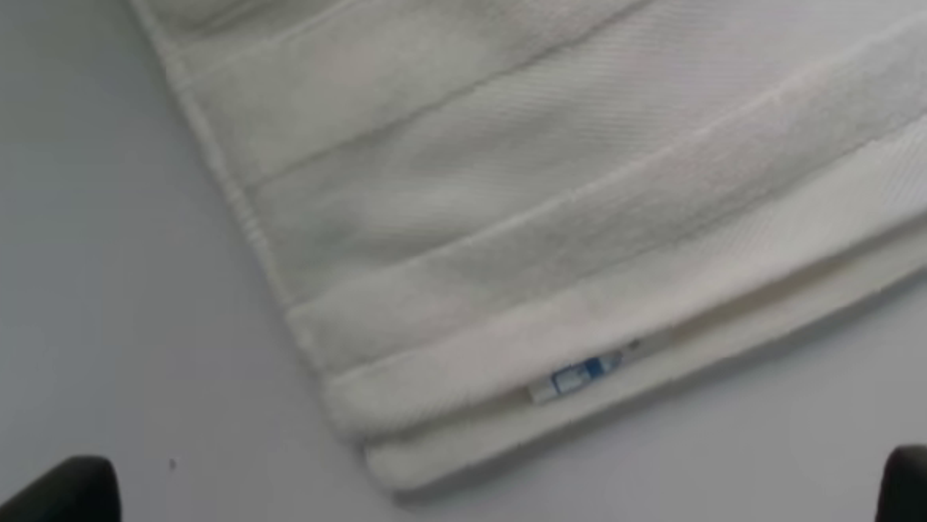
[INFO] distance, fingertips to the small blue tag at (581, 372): 0.10 metres
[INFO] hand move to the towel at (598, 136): Right: 0.02 metres / up: 0.01 metres / forward: 0.10 metres
